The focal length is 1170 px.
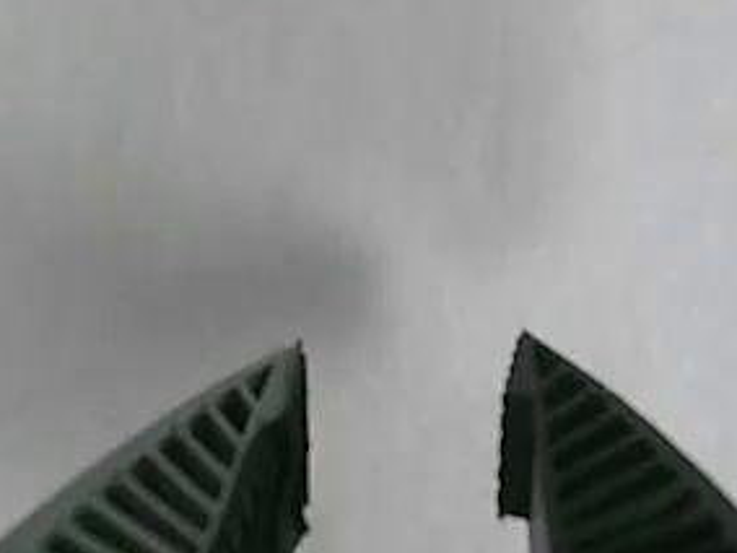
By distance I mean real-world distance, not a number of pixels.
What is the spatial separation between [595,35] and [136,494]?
0.247ft

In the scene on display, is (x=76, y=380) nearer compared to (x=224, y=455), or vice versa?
(x=224, y=455)

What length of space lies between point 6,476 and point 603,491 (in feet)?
0.262

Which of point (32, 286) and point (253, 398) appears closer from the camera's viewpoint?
point (253, 398)

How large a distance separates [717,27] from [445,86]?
3.3cm

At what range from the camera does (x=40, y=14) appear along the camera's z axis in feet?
0.463

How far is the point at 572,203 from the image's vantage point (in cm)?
14.2

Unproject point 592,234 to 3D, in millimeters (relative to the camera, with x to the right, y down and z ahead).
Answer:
(27, -5, 143)

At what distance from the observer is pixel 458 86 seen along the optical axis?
14.0 cm

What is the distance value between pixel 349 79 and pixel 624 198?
0.036 m

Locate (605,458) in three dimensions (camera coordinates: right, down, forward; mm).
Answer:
(22, 16, 110)

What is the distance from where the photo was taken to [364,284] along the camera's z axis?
145 mm

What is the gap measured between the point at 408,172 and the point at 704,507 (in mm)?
56

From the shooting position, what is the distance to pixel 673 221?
14.2 cm

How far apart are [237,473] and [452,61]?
0.058 m

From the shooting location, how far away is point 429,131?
0.141 metres

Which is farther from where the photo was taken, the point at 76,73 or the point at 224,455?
the point at 76,73

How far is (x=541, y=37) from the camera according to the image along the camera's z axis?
13.9 centimetres

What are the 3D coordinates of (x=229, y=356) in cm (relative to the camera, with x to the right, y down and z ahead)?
(-1.7, 1.0, 14.7)

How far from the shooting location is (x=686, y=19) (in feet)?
0.452

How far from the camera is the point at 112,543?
0.338 ft
